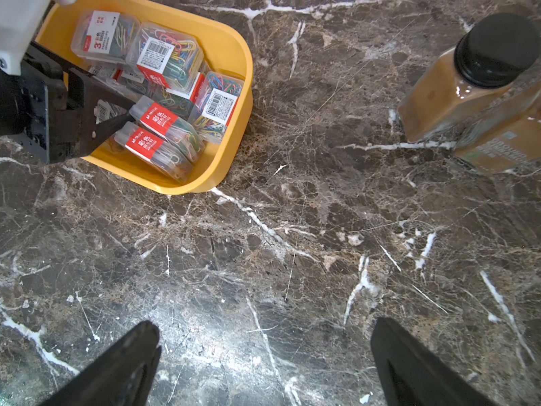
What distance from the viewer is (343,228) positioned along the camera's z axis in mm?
251

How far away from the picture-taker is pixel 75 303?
0.27 meters

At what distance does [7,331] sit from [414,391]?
439mm

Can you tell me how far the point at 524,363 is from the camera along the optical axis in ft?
0.72

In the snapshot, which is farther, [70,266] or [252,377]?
[70,266]

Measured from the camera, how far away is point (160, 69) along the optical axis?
0.23m

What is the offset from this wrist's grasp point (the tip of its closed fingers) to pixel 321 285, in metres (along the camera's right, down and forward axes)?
(0.056, 0.032, 0.151)

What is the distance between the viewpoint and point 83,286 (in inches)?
10.79

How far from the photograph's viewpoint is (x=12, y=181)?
30.0 centimetres

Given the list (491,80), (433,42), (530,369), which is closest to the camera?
(491,80)

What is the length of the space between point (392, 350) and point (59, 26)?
39.9 cm

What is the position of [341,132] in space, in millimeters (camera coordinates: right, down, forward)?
(81, -75, 262)

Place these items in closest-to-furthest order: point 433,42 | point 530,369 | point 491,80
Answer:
point 491,80
point 530,369
point 433,42

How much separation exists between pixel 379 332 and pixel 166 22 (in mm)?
310

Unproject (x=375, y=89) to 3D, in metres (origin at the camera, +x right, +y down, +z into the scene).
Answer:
(0.121, -0.122, 0.263)

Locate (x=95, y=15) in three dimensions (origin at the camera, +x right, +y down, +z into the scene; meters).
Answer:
(-0.196, -0.196, 0.249)

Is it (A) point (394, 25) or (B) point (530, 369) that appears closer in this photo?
(B) point (530, 369)

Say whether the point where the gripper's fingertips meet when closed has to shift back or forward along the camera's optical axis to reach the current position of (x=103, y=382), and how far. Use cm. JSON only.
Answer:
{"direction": "back", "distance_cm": 3.1}

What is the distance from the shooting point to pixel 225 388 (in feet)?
0.81

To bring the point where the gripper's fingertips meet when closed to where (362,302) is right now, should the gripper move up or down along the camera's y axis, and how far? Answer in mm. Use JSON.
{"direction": "down", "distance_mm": 48}

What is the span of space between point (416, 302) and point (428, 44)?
268 millimetres

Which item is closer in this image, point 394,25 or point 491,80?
point 491,80

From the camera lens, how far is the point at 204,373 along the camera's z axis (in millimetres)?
249

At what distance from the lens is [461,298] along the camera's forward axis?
23.2 centimetres

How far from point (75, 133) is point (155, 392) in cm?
26.4

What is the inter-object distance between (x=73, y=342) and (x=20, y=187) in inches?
8.01

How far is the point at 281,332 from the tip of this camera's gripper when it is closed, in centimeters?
17.1
